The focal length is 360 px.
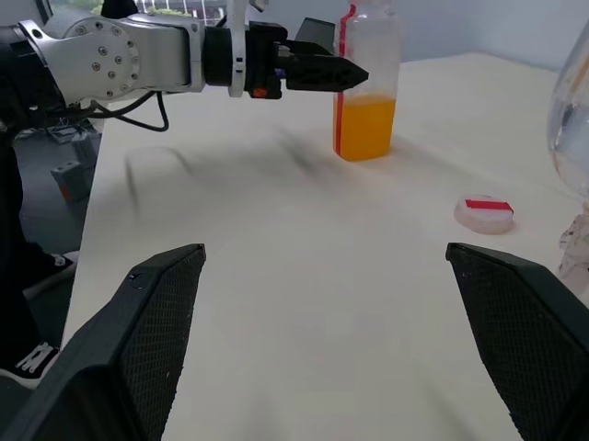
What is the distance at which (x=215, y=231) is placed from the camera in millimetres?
285

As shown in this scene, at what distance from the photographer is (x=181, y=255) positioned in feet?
0.289

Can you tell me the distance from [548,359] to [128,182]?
372 mm

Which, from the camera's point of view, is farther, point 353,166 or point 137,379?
point 353,166

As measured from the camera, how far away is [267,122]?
47.5cm

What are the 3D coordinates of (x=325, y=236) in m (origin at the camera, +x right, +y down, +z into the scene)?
(0.027, 0.012, 0.271)

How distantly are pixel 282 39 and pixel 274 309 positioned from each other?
23.1cm

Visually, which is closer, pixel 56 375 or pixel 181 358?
pixel 56 375

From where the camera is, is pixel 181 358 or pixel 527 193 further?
pixel 527 193

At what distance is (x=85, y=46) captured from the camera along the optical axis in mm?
261

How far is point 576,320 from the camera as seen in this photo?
0.204 ft

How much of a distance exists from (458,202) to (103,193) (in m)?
0.319

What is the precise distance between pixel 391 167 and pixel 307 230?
0.437 feet

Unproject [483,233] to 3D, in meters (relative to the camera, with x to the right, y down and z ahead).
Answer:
(0.141, 0.010, 0.261)

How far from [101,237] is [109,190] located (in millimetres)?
81

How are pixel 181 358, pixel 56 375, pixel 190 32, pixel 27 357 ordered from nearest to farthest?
pixel 56 375 < pixel 181 358 < pixel 190 32 < pixel 27 357

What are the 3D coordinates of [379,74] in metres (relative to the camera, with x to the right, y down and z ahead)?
(0.081, -0.132, 0.324)

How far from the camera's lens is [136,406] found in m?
0.061

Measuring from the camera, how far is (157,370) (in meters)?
0.069

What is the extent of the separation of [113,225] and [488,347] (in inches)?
11.57

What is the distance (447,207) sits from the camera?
0.293 m

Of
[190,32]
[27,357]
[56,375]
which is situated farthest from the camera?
[27,357]

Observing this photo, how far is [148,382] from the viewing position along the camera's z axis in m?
0.066
